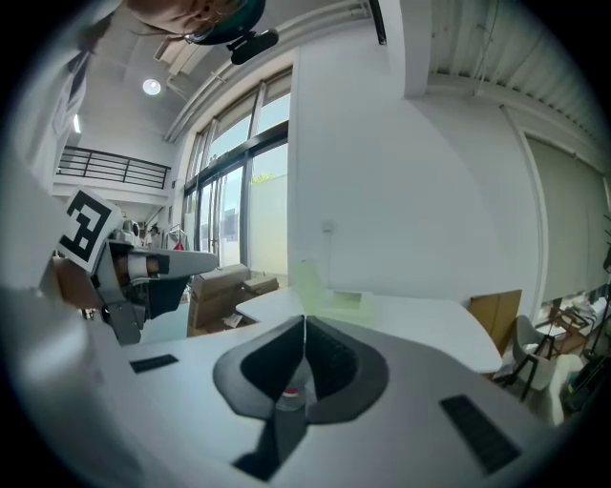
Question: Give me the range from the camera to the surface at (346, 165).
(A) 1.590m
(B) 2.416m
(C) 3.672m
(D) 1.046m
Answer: (D)

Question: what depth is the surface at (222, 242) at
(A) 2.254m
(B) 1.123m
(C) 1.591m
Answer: (A)

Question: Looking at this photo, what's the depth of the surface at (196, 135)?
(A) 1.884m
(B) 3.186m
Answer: (B)

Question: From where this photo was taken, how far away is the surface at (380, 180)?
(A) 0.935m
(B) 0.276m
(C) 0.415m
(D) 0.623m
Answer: (A)

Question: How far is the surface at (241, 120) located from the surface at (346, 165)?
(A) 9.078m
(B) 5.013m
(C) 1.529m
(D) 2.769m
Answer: (D)

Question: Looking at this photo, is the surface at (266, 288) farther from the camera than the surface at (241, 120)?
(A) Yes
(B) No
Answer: (B)

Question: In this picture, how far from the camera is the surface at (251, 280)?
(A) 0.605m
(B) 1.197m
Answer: (B)

